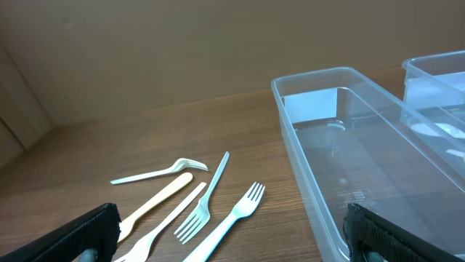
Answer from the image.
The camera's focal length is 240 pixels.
- the white handle at pixel column 182, row 181 distance from fingertips: 0.284 m
